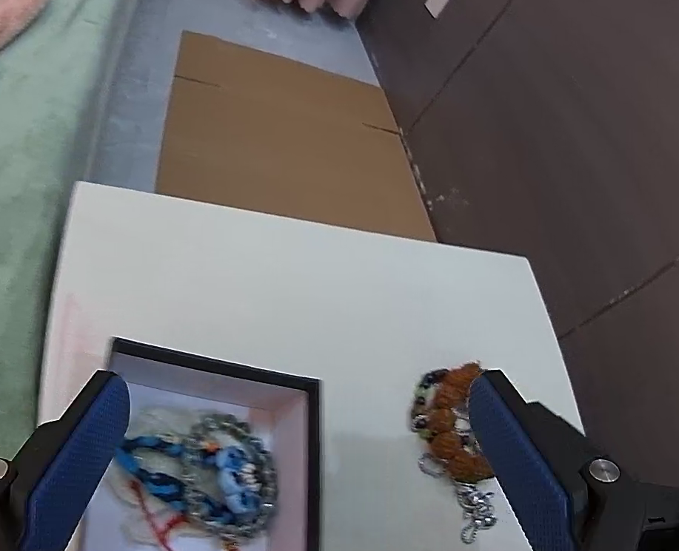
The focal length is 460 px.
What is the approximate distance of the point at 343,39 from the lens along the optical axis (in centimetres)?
151.7

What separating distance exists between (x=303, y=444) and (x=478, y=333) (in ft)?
0.723

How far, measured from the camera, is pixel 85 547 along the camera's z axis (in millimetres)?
166

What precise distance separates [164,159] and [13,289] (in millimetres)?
722

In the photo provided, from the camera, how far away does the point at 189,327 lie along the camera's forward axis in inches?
10.33

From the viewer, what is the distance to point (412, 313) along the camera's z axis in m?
0.356

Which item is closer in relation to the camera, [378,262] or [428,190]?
[378,262]

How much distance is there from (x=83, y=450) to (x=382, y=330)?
0.880ft

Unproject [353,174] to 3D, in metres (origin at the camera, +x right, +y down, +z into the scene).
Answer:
(0.037, -0.251, 1.122)

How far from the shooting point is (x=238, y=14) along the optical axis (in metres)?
1.301

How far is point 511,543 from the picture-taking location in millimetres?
287

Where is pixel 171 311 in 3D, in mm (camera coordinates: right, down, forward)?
(-100, 22, 261)

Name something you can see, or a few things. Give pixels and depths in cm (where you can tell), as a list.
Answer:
- grey-green bead bracelet (229, 473)
- white table (292, 273): 32.0 cm
- black box (211, 372): 20.4 cm
- blue braided cord (151, 469)
- brown bead bracelet (449, 413)

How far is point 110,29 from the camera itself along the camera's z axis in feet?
1.311

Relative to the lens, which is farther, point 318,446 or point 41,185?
point 41,185

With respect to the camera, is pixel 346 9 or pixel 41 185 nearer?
pixel 41 185

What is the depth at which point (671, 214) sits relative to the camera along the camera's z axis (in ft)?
1.979
